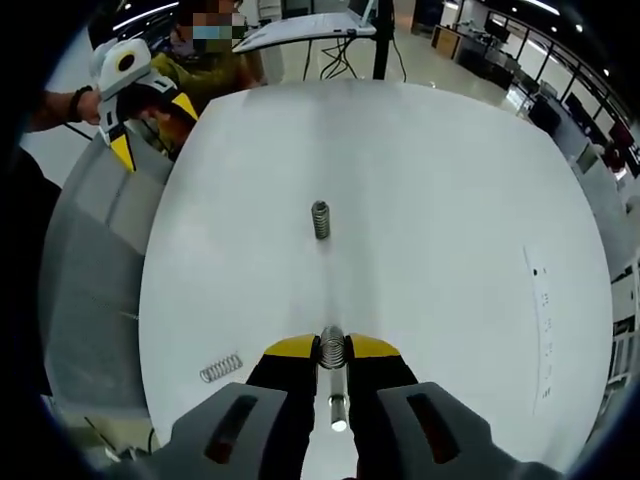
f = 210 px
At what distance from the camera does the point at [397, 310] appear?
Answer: 0.202 m
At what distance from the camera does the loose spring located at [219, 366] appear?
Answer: 0.177 m
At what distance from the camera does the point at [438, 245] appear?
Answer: 0.228 m
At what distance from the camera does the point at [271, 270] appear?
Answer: 0.219 m
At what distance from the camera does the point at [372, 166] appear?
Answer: 0.273 m
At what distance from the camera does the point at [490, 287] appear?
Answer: 0.206 m
